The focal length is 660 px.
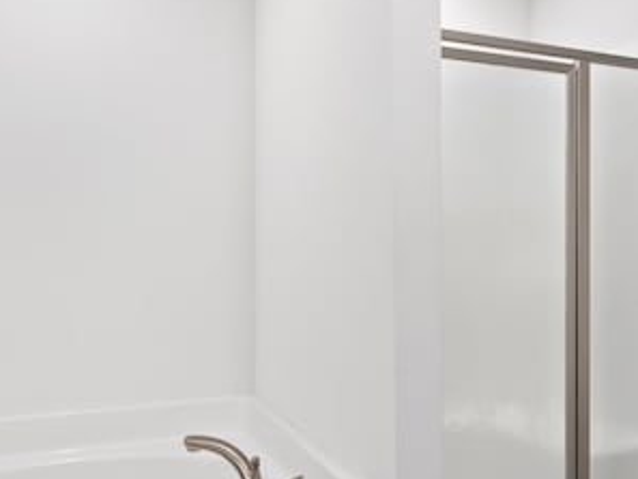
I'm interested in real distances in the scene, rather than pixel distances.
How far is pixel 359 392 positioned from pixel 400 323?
255 mm

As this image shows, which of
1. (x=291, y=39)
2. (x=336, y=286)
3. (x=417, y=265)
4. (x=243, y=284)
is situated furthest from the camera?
(x=243, y=284)

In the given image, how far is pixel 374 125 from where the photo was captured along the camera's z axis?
4.98 feet

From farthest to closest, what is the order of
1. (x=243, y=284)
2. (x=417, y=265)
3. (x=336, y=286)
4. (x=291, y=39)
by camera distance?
(x=243, y=284)
(x=291, y=39)
(x=336, y=286)
(x=417, y=265)

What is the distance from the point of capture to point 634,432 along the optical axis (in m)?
2.09

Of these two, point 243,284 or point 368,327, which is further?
point 243,284

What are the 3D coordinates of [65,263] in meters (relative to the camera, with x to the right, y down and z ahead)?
(-0.85, 0.08, 2.24)

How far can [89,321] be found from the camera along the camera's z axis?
89.4 inches

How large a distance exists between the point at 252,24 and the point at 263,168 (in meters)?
0.56

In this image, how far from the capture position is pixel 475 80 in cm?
187

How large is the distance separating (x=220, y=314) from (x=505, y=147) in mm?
1179

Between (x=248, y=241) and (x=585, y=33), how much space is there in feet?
5.44

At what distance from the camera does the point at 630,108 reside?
2087 millimetres

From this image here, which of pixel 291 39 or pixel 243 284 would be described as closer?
pixel 291 39

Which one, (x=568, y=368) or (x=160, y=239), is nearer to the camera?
(x=568, y=368)

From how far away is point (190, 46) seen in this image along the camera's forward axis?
2389 millimetres

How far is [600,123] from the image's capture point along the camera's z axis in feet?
6.71

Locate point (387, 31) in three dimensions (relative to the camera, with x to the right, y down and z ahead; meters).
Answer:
(0.16, -0.46, 1.46)

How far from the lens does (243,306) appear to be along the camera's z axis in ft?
8.07

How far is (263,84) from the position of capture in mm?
2360

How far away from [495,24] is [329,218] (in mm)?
1727

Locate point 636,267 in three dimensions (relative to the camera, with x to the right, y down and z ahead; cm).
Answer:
(103, 9, 210)

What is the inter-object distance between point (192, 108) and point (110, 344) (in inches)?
34.6
